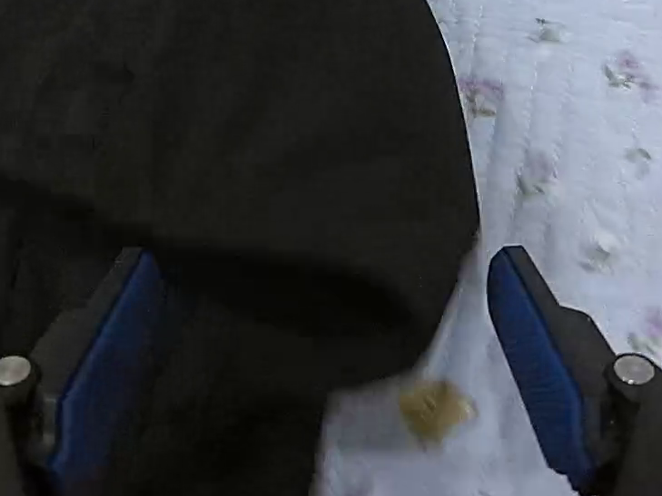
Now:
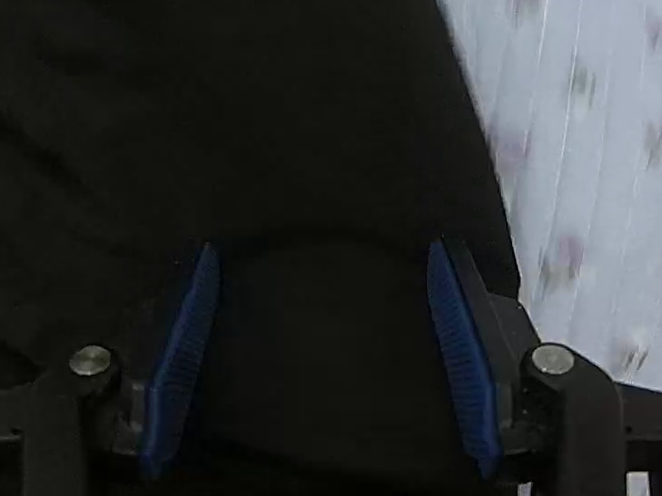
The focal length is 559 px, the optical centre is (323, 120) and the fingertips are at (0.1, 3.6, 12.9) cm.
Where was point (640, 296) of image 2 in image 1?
[607, 206]
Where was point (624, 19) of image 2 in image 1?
out of view
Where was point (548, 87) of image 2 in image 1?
[517, 43]
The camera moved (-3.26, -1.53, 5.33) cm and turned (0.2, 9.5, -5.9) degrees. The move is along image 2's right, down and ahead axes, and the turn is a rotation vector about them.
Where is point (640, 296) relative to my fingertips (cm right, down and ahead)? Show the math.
In image 1: (607, 206)
Lens distortion: too large to triangulate
Depth by eye ≈ 15.9 cm
Right of the camera ≈ 10.7 cm
Down from the camera ≈ 5.9 cm
From the fingertips = (right, down, depth) - fingertips = (10.7, 5.9, 15.9) - (0.1, 3.6, 12.9) = (10.6, 2.3, 3.0) cm
Would the fingertips close on that exact spot? no
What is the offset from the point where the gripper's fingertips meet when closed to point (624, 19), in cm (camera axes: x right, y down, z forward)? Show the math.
In image 1: out of view, so can't triangulate
Depth by eye ≈ 19.8 cm
Right of the camera ≈ 12.0 cm
Down from the camera ≈ -4.0 cm
From the fingertips = (right, down, depth) - fingertips = (12.0, -4.0, 19.8) - (0.1, 3.6, 12.9) = (11.9, -7.6, 6.9) cm
Would the fingertips close on that exact spot? no
